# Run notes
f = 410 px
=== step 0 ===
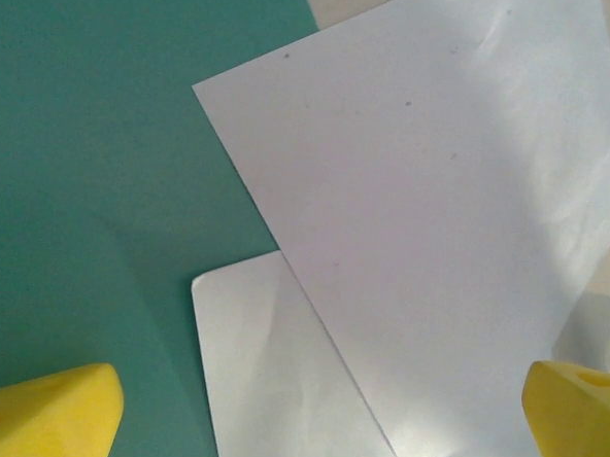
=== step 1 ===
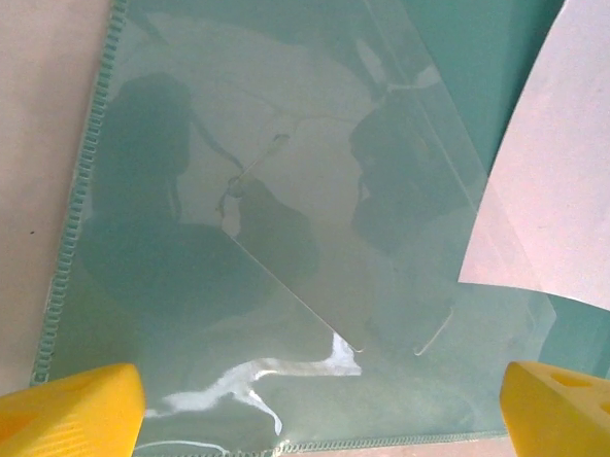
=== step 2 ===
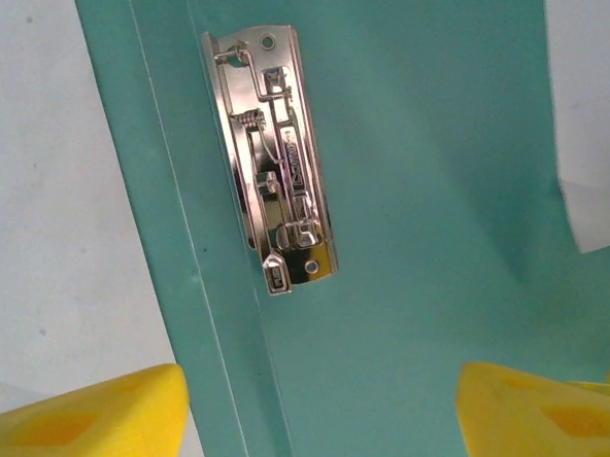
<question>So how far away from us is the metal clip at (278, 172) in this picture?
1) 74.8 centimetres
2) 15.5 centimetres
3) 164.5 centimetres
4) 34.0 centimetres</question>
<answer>2</answer>
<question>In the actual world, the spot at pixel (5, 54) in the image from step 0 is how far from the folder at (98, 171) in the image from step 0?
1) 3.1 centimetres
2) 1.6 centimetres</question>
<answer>1</answer>
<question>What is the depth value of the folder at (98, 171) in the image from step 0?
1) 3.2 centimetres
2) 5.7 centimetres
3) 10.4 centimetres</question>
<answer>3</answer>
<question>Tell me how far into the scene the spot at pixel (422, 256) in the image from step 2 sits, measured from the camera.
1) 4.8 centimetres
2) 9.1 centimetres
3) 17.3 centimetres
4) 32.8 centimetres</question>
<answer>3</answer>
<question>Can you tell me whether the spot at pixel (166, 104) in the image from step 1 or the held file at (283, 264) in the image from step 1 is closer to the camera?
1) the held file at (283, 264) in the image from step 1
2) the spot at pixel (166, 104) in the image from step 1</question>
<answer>2</answer>
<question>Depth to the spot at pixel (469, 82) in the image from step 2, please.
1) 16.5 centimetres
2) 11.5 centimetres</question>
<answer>1</answer>
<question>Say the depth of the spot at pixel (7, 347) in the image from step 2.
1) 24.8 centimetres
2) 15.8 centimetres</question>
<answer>2</answer>
